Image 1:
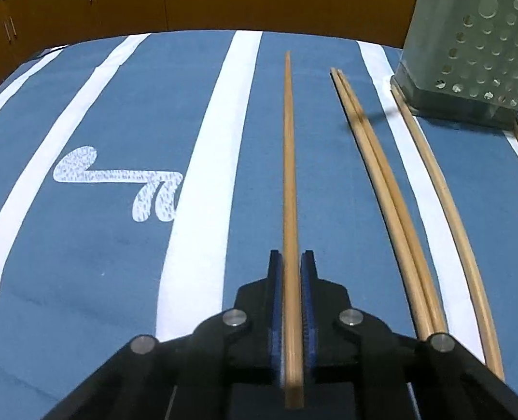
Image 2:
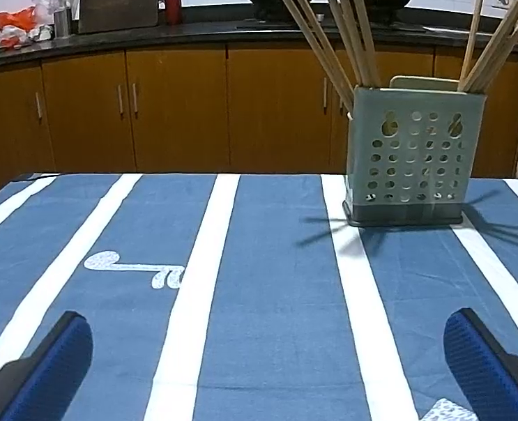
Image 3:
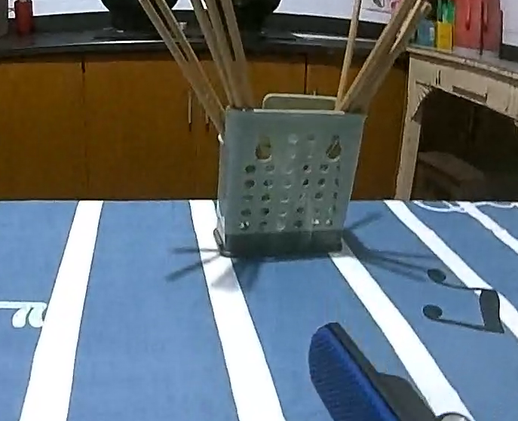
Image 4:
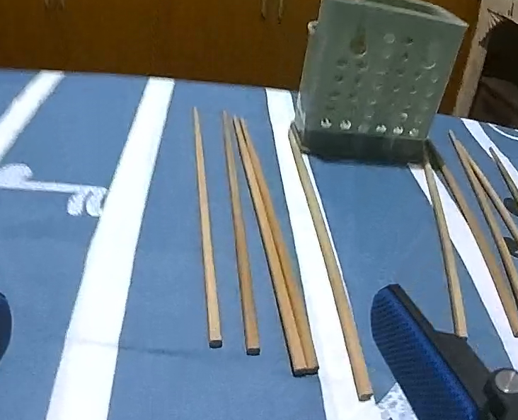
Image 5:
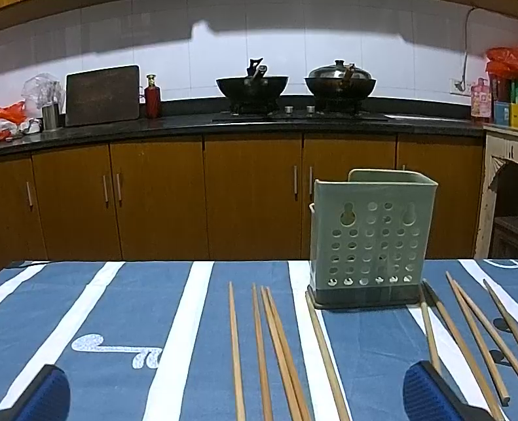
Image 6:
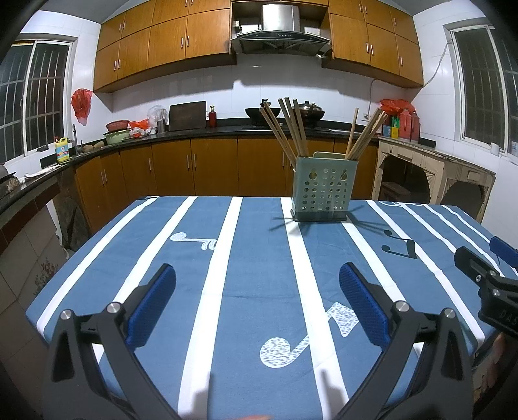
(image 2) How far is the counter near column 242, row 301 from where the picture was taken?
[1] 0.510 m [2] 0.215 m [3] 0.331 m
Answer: [3] 0.331 m
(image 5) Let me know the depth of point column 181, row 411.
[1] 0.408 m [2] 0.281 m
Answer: [2] 0.281 m
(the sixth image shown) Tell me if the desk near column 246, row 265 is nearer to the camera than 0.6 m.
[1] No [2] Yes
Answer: [2] Yes
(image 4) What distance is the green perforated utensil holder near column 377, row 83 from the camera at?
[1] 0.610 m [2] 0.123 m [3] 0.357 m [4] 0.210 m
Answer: [3] 0.357 m
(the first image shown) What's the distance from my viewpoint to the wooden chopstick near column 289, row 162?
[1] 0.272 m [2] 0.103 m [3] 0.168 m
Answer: [3] 0.168 m
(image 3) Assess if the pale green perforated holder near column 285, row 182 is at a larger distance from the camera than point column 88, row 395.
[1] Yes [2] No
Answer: [1] Yes
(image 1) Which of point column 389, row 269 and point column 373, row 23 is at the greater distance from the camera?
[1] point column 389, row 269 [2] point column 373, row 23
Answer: [2] point column 373, row 23
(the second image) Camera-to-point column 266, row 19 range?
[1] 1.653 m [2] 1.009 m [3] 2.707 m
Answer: [1] 1.653 m
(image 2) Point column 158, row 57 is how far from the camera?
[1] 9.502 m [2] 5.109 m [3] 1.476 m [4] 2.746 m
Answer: [3] 1.476 m
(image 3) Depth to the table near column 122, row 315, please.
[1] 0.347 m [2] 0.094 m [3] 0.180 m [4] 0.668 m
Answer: [1] 0.347 m
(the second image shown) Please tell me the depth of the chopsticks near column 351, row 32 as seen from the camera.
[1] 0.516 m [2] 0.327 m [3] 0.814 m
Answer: [2] 0.327 m
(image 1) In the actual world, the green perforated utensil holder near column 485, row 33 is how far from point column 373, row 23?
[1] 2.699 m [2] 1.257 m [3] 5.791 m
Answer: [2] 1.257 m
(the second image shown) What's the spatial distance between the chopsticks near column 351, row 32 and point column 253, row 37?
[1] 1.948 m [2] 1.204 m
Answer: [2] 1.204 m
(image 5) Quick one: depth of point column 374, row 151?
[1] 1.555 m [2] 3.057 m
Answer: [1] 1.555 m
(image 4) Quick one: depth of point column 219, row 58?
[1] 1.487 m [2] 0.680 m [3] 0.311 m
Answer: [1] 1.487 m
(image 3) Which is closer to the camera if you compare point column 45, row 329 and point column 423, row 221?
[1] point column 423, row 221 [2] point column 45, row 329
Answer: [2] point column 45, row 329
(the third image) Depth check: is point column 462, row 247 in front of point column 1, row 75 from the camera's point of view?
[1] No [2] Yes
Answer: [2] Yes
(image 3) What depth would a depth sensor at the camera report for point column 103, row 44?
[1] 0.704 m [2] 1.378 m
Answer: [2] 1.378 m
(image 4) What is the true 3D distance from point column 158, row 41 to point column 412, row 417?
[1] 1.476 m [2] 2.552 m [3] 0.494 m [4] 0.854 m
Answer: [1] 1.476 m
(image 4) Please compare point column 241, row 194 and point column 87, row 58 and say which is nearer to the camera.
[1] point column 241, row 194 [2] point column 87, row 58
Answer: [1] point column 241, row 194
